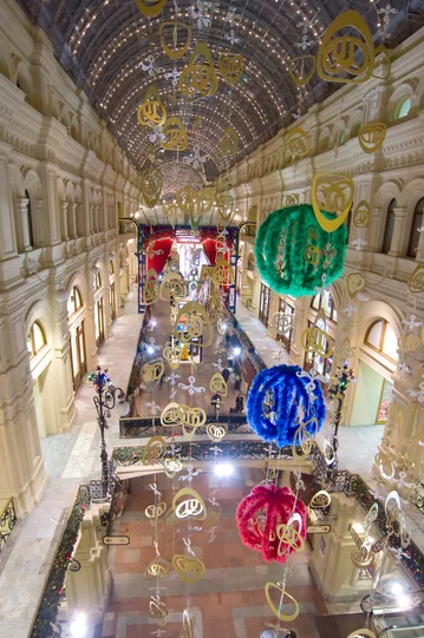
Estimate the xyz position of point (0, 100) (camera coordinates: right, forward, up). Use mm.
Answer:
(-3563, 6951, 3680)

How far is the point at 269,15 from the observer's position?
42.9 ft

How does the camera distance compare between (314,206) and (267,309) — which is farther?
(267,309)

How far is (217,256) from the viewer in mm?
9135

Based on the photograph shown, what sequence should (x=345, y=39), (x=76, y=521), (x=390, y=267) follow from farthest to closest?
(x=390, y=267) > (x=76, y=521) > (x=345, y=39)

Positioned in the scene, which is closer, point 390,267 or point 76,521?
point 76,521

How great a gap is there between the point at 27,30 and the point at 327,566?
14626 mm

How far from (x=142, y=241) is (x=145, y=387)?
5.55m

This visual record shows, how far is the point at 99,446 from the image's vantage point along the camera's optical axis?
10837 millimetres

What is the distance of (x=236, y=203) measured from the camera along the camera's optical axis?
89.7 ft

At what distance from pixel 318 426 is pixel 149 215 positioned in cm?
1165

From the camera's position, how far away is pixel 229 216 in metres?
7.54

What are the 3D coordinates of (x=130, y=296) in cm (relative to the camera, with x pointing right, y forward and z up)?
(-600, 3010, 164)

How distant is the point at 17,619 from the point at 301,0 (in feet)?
50.2

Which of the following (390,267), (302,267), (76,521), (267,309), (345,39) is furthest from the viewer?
(267,309)

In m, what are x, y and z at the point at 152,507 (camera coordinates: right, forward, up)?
(-1.08, 7.37, -3.45)

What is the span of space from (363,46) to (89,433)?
35.0 feet

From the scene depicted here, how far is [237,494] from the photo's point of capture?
46.0ft

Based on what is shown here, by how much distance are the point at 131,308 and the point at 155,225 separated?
12794 mm

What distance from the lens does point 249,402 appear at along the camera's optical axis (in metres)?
5.99

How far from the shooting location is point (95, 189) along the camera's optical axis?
56.7 ft

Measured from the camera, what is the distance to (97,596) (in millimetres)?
9756

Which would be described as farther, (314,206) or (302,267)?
(302,267)
